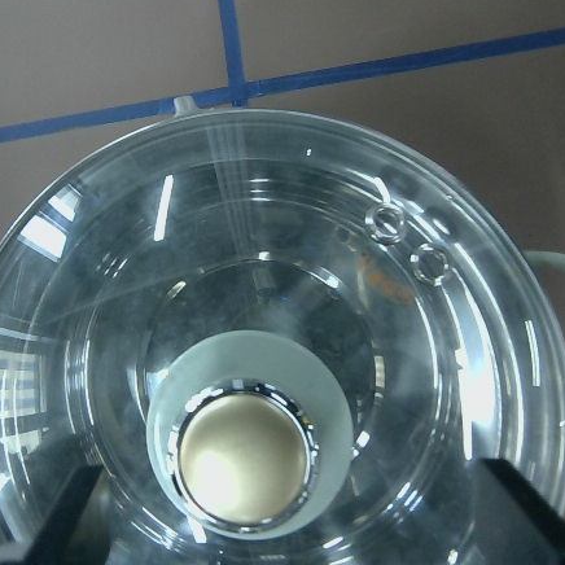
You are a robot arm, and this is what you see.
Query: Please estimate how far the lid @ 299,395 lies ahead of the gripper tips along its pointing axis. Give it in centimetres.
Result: 2.2 cm
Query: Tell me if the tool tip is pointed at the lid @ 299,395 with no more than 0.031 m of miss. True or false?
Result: true
